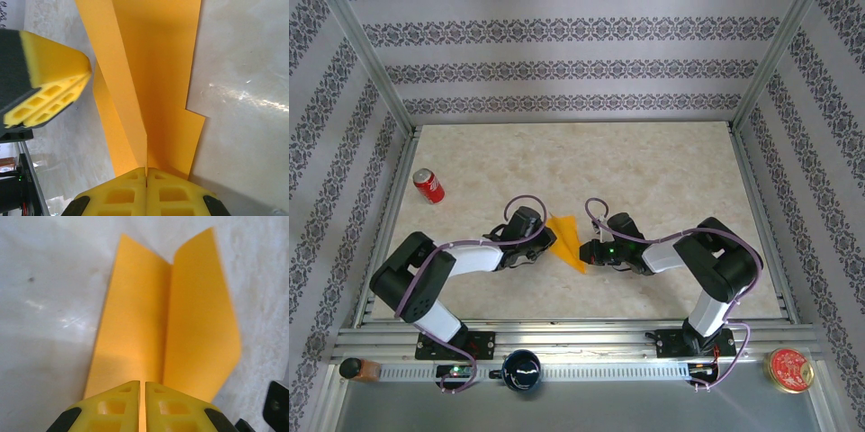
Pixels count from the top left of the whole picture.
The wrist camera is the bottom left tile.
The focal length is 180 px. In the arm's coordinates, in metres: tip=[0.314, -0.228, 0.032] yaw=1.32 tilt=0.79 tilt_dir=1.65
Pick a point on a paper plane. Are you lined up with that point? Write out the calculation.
Paper plane: at (180, 328)
Spot straight below the gripper: (121, 376)
Gap right in the image ≈ 0.032 m
Gap up in the image ≈ 0.029 m
Image right, in the arm's axes = (cos(yaw), sin(yaw)) = (cos(1.32), sin(1.32)) = (0.248, 0.969)
Image up, in the arm's axes = (-sin(yaw), cos(yaw)) = (-0.969, 0.248)
Move = gap right · image right + gap up · image up = 0.032 · (0.248, 0.969) + 0.029 · (-0.969, 0.248) = (-0.020, 0.038) m
New position = tip + move = (0.314, -0.228) + (-0.020, 0.038) = (0.294, -0.190) m
Distance to move = √((-0.020)² + 0.038²) = 0.043 m
Lined up (within 0.02 m)? 0.043 ≥ 0.02, so no
